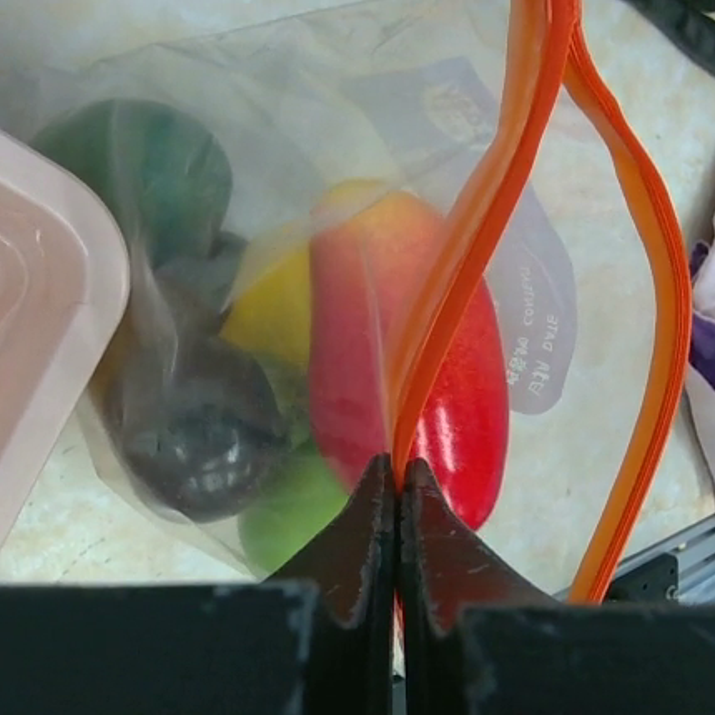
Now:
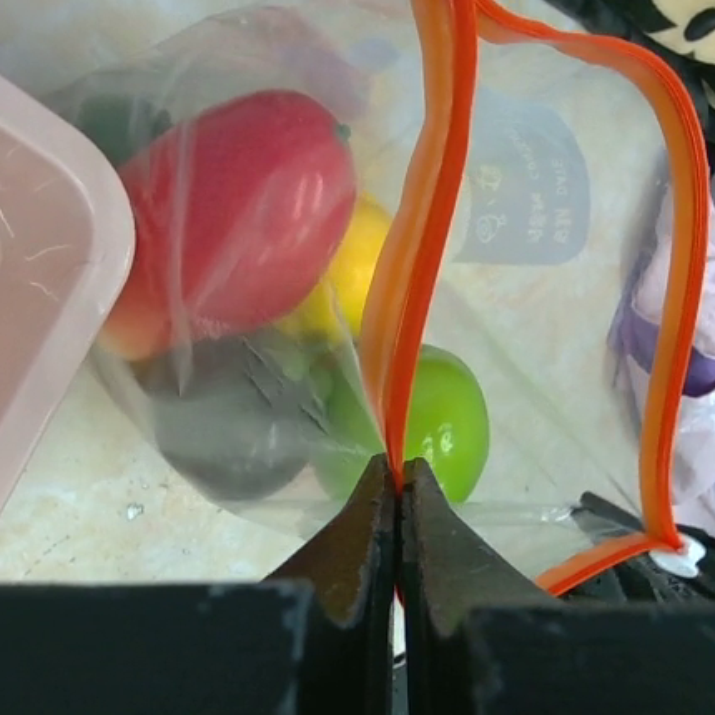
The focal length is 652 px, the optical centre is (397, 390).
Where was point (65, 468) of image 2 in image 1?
[99, 475]
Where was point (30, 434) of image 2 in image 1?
[31, 470]
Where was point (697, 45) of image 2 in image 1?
out of view
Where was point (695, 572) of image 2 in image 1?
hidden
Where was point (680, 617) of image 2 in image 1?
on the gripper
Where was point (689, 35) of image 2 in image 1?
out of view
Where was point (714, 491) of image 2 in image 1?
out of view
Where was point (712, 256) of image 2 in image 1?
out of view
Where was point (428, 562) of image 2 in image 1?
on the gripper
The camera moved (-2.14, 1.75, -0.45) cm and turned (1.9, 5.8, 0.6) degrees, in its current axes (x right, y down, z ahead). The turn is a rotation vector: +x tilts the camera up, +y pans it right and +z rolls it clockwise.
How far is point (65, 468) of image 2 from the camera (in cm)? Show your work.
Same point in image 1: (99, 475)
Lens distortion: small
Without the rotation = (99, 475) rotated by (-1.9, -5.8, -0.6) degrees = (14, 506)
Parallax in x = 14 - 65 = -51 px
Pixels from centre = 14 - 397 = -383 px
Depth = (focal length × move right - pixels from centre × move ahead) / parallax = (652 × (-2.14) - (-383) × (-0.45)) / (-51) = (-1395.28 - 172.35) / (-51) = -1567.63 / (-51) = 30.7 cm
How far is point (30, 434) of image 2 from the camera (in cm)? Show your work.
Same point in image 1: (31, 470)
Lens distortion: small
Without the rotation = (31, 470) rotated by (-1.9, -5.8, -0.6) degrees = (-62, 503)
Parallax in x = -62 - 30 = -92 px
Pixels from centre = -62 - 397 = -459 px
Depth = (focal length × move right - pixels from centre × move ahead) / parallax = (652 × (-2.14) - (-459) × (-0.45)) / (-92) = (-1395.28 - 206.55) / (-92) = -1601.83 / (-92) = 17.4 cm
